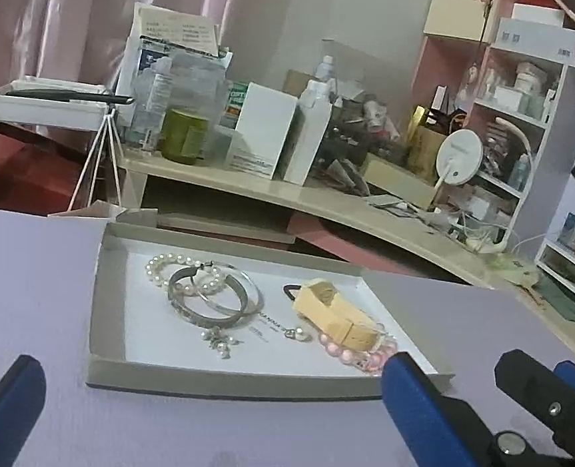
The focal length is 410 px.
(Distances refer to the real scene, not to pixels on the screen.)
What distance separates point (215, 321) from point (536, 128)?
1.03 m

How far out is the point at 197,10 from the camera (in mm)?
958

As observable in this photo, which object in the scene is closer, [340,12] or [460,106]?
[340,12]

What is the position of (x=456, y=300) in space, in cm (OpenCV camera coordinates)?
(25.8, 9.7, 57.6)

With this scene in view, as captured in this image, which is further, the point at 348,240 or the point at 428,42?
the point at 428,42

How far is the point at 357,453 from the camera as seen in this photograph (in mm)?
244

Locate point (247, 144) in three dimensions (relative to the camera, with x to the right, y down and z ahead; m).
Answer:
(-0.081, -0.187, 0.849)

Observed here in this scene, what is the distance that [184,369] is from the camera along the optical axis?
22.6cm

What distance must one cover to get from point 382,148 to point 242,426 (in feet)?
3.60

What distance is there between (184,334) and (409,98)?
48.26 inches

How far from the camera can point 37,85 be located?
66.3 centimetres

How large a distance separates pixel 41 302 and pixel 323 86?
94.8cm

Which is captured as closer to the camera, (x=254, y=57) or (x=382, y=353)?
(x=382, y=353)

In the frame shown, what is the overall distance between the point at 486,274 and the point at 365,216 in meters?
0.31

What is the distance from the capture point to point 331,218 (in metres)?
0.83

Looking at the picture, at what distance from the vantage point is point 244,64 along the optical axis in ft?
3.56

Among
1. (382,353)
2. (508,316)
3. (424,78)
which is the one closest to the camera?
(382,353)

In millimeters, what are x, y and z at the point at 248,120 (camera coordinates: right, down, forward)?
(-77, -235, 831)

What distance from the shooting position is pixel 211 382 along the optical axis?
23.7 centimetres

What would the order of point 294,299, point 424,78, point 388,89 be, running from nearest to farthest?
1. point 294,299
2. point 388,89
3. point 424,78

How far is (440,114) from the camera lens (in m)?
1.23

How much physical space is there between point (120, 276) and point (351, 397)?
0.21 m

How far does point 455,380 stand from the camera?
1.210 feet
